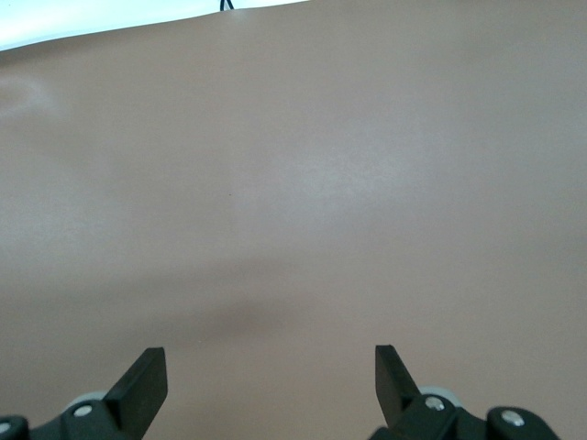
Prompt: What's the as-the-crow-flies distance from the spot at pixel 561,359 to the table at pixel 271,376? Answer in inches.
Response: About 20.1 inches apart.

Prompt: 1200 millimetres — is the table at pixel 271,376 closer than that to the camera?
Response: yep

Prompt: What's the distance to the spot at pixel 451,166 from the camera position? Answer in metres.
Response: The spot at pixel 451,166 sits about 0.612 metres away.

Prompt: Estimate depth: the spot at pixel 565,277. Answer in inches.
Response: I'd say 24.2 inches.

